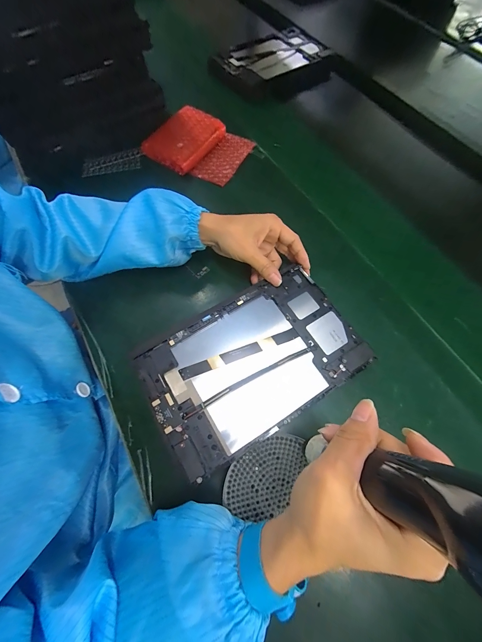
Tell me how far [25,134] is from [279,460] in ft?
1.921

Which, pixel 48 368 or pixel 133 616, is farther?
pixel 48 368

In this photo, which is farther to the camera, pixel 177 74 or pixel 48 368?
pixel 177 74

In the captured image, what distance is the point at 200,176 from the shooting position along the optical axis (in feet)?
1.392

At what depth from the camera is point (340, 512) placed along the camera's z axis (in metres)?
0.145

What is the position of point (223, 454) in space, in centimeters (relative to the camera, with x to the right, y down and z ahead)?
(-1.8, 13.3, 25.2)

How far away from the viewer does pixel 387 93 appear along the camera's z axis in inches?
20.53

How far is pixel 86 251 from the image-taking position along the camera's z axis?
0.308m

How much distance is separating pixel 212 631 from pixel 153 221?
35.3 cm

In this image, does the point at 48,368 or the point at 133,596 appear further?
the point at 48,368

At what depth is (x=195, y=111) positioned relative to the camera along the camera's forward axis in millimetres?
439

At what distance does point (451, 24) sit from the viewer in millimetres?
643

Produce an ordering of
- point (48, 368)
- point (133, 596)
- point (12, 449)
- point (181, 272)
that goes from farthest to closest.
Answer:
point (181, 272), point (48, 368), point (12, 449), point (133, 596)

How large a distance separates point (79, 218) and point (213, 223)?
161mm

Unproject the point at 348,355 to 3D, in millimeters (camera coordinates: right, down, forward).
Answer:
(121, 39, 285)

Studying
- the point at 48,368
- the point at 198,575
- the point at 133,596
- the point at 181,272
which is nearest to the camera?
the point at 198,575

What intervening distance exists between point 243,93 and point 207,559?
0.730m

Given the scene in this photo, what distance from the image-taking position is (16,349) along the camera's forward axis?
0.256m

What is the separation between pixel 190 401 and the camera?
271mm

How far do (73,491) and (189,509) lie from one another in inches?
5.03

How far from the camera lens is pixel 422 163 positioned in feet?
1.522

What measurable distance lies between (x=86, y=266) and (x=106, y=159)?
0.230 m

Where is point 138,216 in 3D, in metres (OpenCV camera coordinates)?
(-0.121, -0.124, 0.299)
